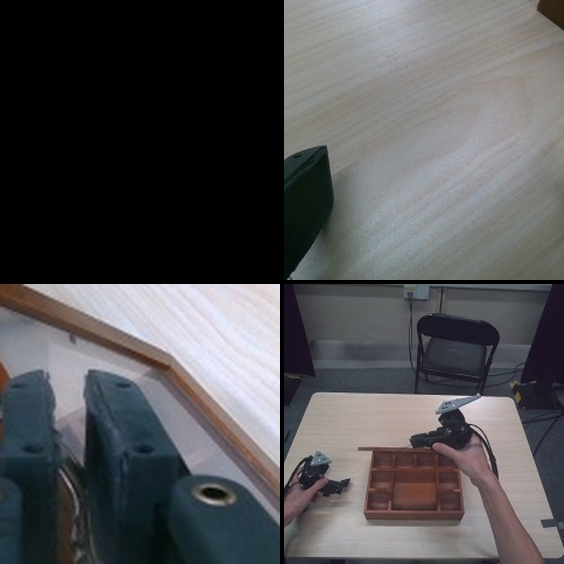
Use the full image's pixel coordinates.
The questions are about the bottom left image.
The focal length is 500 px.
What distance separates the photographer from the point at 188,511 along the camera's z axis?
0.071m

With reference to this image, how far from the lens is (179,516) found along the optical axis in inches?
2.85

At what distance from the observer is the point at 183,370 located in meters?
0.356

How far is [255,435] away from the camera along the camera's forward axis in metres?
0.353

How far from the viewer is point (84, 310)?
43.9 centimetres

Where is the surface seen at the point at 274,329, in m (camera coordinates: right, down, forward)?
(0.097, -0.072, 0.403)

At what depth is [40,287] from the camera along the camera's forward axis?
46.4 cm

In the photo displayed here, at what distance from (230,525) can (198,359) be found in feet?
1.094

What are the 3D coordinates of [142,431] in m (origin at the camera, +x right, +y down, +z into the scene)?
(0.000, 0.001, 0.087)

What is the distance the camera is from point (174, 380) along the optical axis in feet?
1.150

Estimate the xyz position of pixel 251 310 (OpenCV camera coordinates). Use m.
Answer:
(0.084, -0.089, 0.417)

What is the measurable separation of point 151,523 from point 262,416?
288 millimetres

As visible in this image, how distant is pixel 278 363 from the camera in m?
0.384

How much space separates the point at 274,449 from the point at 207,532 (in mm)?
290

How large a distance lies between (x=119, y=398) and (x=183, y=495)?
29 mm

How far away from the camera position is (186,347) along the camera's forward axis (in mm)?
402
